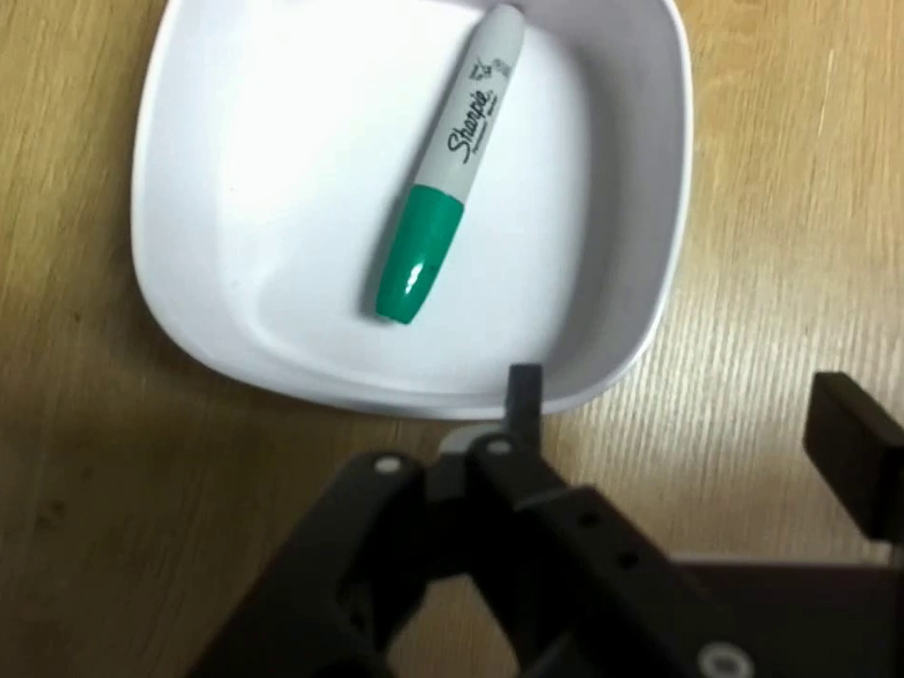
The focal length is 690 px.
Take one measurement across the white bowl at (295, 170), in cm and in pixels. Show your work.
Physical size ≈ 17.7 cm
Opposite edges: (131, 209), (685, 209)
Apparent size = 685 - 131 = 554 px
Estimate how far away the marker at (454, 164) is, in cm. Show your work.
Physical size ≈ 2.3 cm
Opposite edges: (423, 153), (476, 173)
Apparent size = √((476 - 423)² + (173 - 153)²) = 57 px
Distance from the camera = focal length × physical size / apparent size = 690 × 2.3 / 57 = 27.8 cm
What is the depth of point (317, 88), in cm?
28.4
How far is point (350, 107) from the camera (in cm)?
28.6
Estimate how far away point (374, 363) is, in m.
0.278
